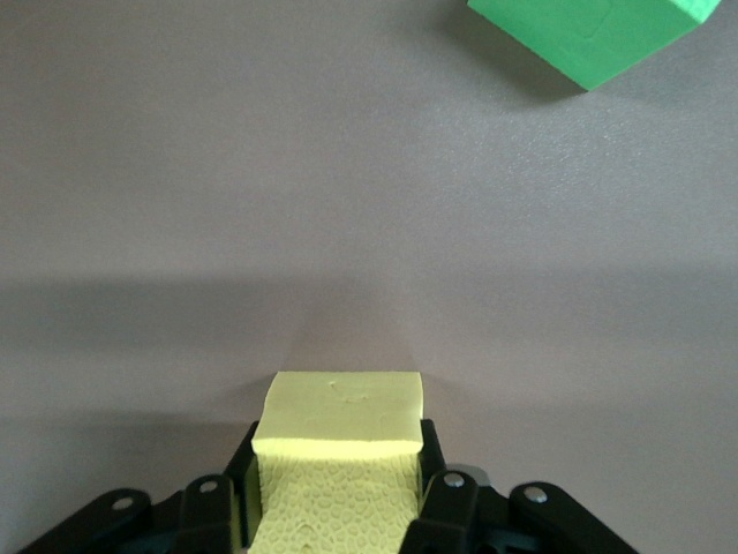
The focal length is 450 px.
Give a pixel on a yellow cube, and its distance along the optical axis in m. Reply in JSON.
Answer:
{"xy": [341, 446], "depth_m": 0.128}

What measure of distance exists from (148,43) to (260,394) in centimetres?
14.8

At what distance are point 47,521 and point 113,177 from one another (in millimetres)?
155

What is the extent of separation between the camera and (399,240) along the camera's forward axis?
0.600 feet

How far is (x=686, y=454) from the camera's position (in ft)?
0.640

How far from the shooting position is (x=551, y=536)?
0.094 metres

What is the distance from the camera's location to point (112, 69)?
0.174 metres

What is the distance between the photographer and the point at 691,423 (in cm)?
19.3

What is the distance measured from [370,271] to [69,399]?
5.53 inches

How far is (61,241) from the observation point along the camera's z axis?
7.15 inches

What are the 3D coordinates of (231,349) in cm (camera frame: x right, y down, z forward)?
(-5.9, 3.0, 18.7)

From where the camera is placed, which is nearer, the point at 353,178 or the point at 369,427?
the point at 369,427

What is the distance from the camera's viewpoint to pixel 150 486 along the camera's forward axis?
0.640 ft

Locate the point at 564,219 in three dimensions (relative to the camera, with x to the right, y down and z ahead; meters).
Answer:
(0.079, -0.024, 0.182)

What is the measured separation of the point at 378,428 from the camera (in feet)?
0.443

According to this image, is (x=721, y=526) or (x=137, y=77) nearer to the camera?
(x=137, y=77)

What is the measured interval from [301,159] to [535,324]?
11.8cm

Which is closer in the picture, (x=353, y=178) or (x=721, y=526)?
(x=353, y=178)
